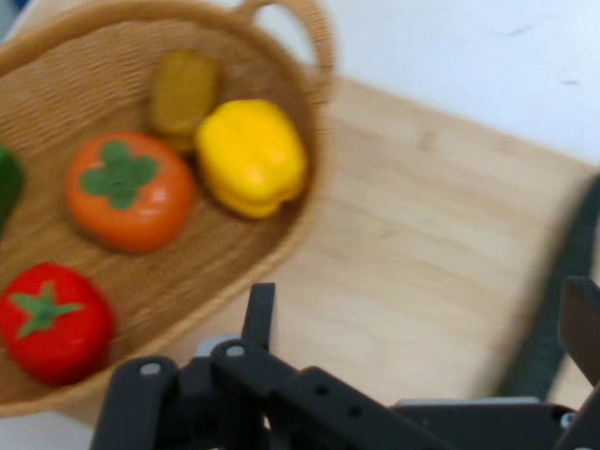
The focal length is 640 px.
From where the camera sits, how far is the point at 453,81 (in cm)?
58.7

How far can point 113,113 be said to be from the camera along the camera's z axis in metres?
0.55

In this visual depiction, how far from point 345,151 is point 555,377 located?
0.24 m

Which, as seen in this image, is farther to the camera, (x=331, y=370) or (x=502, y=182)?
(x=502, y=182)

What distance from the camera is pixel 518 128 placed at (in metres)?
0.57

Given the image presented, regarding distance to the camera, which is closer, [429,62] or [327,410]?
[327,410]

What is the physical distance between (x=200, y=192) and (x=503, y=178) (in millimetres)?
254

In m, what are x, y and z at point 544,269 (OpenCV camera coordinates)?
(0.195, 0.036, 0.512)

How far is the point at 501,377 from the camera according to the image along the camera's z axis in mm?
478

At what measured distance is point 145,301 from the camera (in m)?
0.49

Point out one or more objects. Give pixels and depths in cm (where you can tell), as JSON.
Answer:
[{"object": "cucumber", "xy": [573, 250], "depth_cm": 50.4}, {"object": "basket", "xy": [238, 280]}, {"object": "board", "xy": [429, 248], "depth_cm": 51.7}]

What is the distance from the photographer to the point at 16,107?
516 mm

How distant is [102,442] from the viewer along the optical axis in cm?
10.9

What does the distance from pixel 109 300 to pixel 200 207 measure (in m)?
0.10

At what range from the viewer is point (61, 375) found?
1.378 ft

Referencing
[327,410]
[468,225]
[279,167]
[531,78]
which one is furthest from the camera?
[531,78]

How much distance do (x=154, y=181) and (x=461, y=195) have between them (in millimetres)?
250

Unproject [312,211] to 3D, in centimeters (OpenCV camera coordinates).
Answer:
(0.9, -1.0, 45.2)
